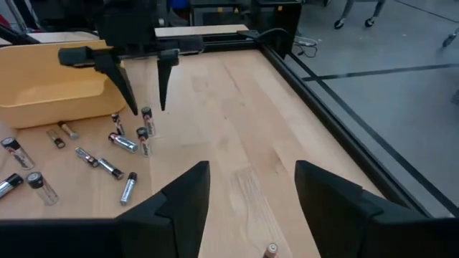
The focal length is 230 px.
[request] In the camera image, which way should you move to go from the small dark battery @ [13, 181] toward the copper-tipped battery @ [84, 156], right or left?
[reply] right
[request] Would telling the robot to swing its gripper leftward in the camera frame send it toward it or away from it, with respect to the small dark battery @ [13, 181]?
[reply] toward it
